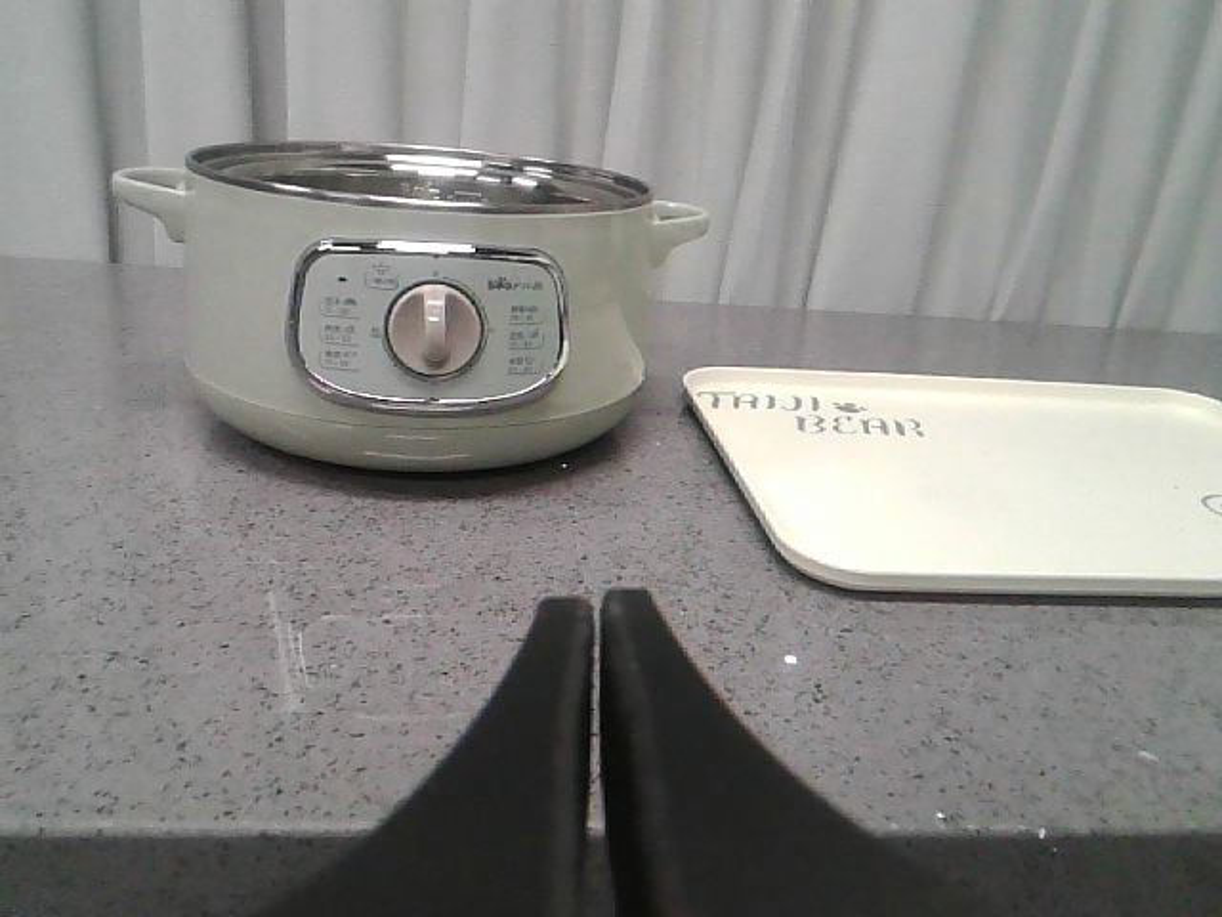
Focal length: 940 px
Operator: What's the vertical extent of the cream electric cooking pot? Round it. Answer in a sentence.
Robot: It stands 0.13m high.
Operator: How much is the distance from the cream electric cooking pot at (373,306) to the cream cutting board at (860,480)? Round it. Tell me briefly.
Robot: Close to 0.26m.
